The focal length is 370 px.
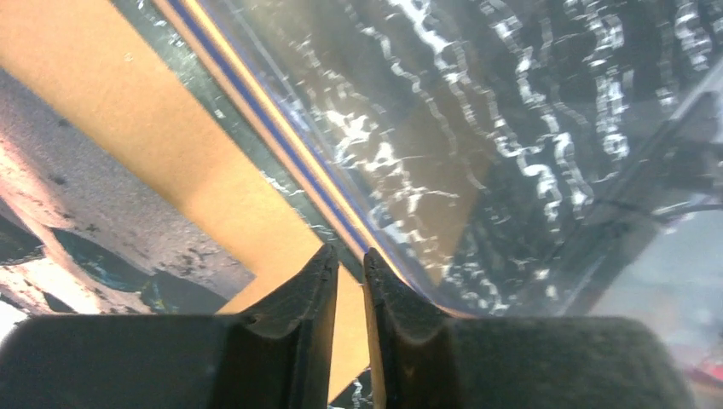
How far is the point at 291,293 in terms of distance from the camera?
0.304 feet

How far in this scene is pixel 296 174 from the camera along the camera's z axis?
0.900 feet

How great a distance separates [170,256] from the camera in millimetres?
252

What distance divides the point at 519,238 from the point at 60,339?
415mm

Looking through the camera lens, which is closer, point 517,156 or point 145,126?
point 145,126

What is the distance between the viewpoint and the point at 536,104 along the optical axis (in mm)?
356

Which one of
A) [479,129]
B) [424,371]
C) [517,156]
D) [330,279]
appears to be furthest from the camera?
[517,156]

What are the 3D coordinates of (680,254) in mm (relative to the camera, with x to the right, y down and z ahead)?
(491, 70, 547)

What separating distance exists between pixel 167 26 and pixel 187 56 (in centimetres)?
1.9

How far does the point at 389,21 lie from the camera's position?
27.7 cm

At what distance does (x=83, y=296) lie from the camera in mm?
237

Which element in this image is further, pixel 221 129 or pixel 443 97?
pixel 443 97

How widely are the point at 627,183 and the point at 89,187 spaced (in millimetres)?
548

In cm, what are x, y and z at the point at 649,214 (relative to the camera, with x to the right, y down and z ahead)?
(39.1, 0.8, 48.3)

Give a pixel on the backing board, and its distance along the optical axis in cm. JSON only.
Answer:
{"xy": [128, 94], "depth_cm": 21.9}

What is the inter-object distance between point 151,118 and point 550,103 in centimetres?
35.2

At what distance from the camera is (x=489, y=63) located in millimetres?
323

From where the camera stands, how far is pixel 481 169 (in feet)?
1.144
